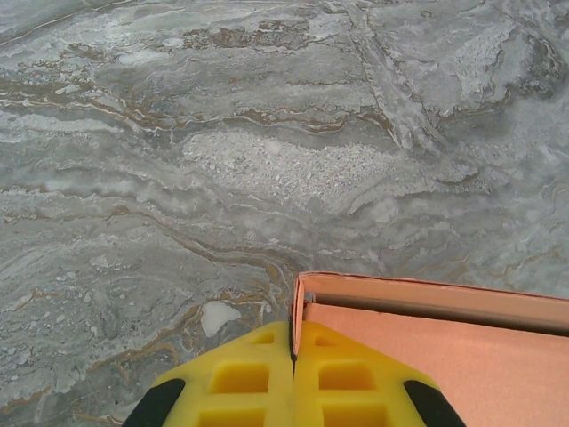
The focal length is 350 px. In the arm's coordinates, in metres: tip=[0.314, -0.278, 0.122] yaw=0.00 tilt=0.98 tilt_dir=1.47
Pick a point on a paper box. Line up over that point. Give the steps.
Paper box: pixel (444, 360)
Spot straight below the gripper: (265, 380)
Error right in the picture ~ 0.043 m
Error up in the picture ~ -0.003 m
Picture right, in the arm's axes = (cos(yaw), sin(yaw)) = (cos(0.00), sin(0.00)) = (1.000, 0.000)
Picture up, in the arm's axes = (-sin(yaw), cos(yaw)) = (0.000, 1.000)
Move = error right * picture right + error up * picture up = 0.043 * (1.000, 0.000) + (-0.003) * (0.000, 1.000) = (0.043, -0.003) m
New position = tip + move = (0.314, -0.278) + (0.043, -0.003) = (0.357, -0.281) m
Distance to move = sqrt(0.043**2 + (-0.003)**2) = 0.043 m
Lined up to begin with (within 0.02 m)? 0.043 >= 0.02, so no
